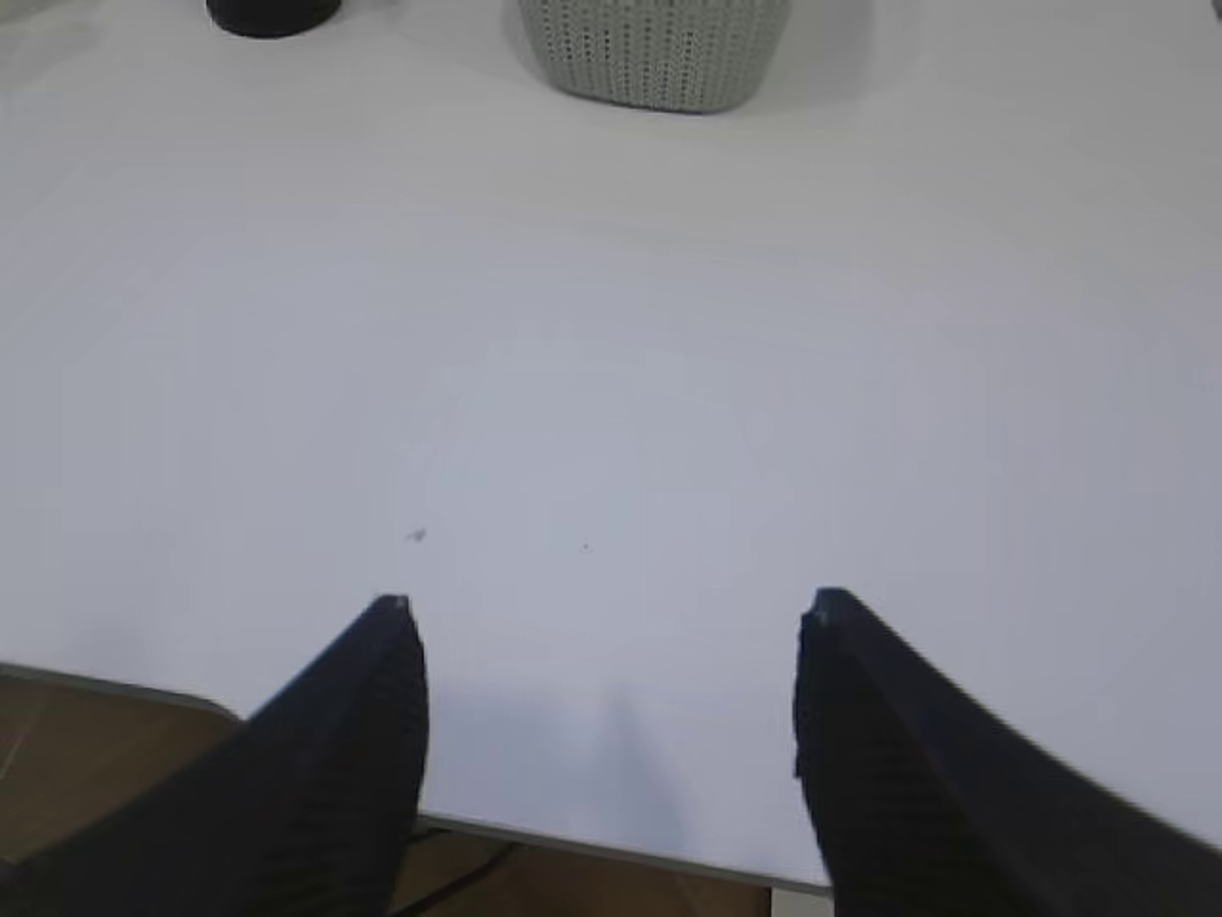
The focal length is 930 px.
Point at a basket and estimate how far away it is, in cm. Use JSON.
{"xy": [669, 56], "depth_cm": 48.1}
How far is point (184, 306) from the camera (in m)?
0.432
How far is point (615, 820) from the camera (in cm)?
31.1
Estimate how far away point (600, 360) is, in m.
0.419
